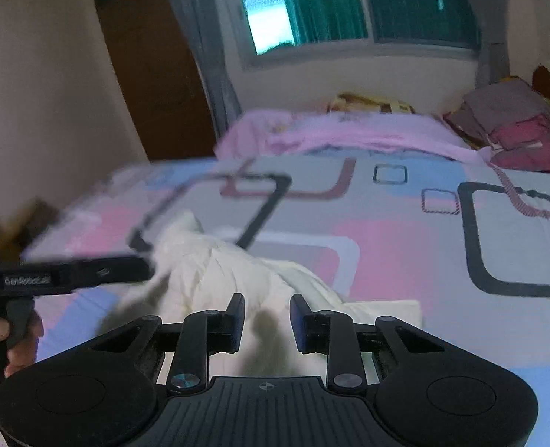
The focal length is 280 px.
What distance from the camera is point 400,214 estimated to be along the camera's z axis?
1.150 ft

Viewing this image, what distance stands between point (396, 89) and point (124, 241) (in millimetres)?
1640

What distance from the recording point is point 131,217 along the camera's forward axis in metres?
0.473

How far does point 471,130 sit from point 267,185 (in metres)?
1.252

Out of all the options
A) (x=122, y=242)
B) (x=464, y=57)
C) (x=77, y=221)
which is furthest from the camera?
(x=464, y=57)

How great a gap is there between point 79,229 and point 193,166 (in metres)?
0.293

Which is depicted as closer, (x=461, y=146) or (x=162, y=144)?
(x=461, y=146)

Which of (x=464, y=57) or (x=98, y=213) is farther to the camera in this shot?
(x=464, y=57)

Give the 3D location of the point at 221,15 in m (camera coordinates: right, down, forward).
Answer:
(-0.336, -1.351, 1.392)

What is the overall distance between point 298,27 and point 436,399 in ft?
6.134

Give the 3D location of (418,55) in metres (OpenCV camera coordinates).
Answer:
(0.859, -1.006, 1.266)

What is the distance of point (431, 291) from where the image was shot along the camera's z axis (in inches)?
9.66

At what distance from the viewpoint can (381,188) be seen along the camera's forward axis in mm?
406

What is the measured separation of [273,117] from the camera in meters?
1.035

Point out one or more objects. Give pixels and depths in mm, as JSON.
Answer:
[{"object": "bed", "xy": [415, 245], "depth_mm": 301}]

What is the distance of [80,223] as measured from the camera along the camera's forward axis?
498mm

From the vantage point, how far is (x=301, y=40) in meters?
1.464

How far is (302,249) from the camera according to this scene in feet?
1.089
